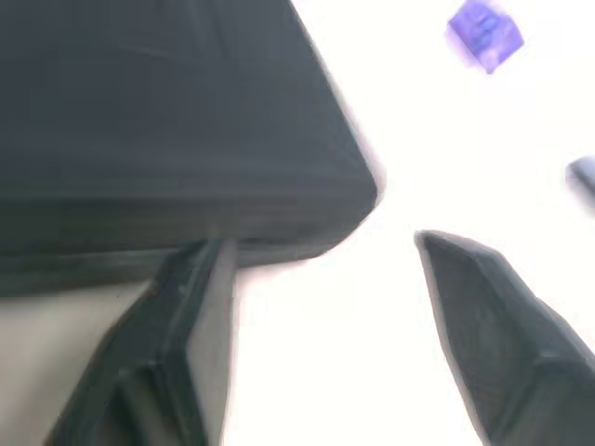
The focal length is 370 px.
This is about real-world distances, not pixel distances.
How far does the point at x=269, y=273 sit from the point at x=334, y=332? 1.6 inches
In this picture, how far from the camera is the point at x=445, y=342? 3.4 inches
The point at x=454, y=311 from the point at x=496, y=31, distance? 21.2 inches
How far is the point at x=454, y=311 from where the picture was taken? 3.2 inches
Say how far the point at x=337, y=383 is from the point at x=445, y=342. 3.2 inches
